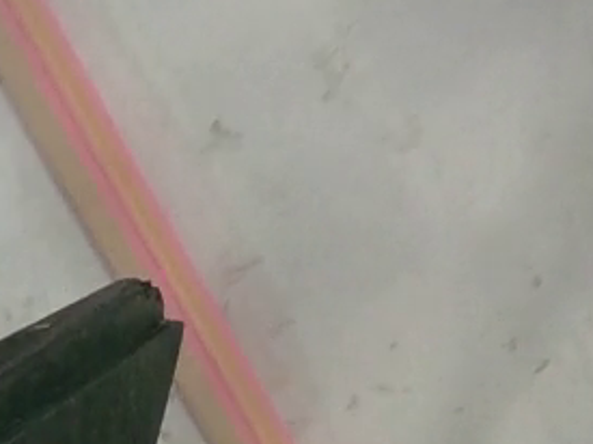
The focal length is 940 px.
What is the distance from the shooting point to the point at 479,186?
48.1cm

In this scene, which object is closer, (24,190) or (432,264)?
(24,190)

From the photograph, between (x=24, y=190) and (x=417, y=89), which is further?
(x=417, y=89)

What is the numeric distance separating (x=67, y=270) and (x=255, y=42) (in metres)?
0.131

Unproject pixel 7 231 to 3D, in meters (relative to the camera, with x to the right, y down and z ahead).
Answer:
(-0.110, 0.003, 0.387)

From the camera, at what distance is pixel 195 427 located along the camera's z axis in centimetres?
41.0

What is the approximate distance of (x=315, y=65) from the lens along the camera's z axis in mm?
447

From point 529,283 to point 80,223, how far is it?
0.232 m

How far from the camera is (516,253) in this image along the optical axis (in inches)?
19.22

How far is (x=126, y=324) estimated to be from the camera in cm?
13.4

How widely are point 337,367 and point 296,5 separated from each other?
0.171 meters

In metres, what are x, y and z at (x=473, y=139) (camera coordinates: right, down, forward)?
(0.094, -0.044, 0.482)

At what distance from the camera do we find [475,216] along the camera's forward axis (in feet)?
1.573

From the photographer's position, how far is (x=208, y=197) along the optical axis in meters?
0.421

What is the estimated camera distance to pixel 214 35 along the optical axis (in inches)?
16.83

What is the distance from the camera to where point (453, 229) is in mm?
473

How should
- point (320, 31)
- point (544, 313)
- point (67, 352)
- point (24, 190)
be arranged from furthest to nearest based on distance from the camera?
1. point (544, 313)
2. point (320, 31)
3. point (24, 190)
4. point (67, 352)

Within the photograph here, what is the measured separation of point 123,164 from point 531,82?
22.7 centimetres

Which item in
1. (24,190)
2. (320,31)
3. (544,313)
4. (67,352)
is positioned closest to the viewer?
(67,352)

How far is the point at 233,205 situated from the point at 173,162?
3.2 centimetres

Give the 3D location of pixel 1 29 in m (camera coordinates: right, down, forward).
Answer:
(-0.114, -0.077, 0.391)

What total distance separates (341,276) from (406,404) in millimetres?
71

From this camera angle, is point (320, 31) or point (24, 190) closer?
point (24, 190)
